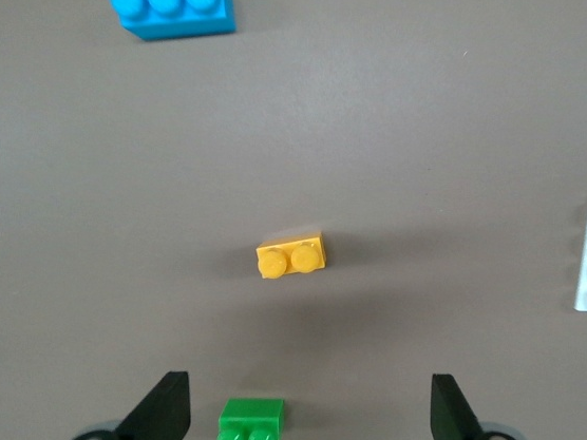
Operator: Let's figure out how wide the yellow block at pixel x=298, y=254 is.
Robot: approximately 3.4 centimeters
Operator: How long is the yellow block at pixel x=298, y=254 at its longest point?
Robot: approximately 6.4 centimeters
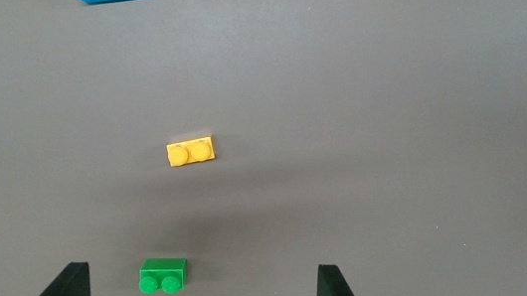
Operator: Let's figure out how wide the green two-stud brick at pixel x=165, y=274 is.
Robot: approximately 6.6 centimeters
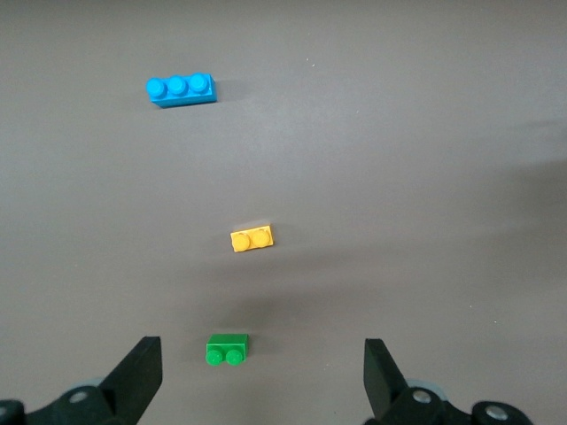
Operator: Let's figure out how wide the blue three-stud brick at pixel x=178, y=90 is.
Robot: approximately 4.4 centimeters
